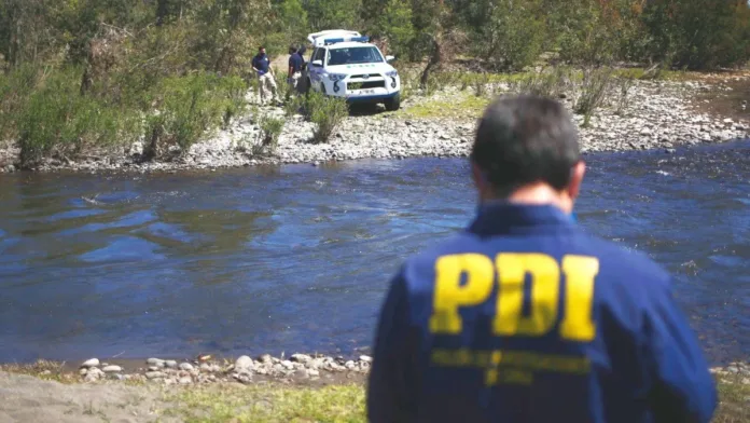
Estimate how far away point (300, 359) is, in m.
8.148
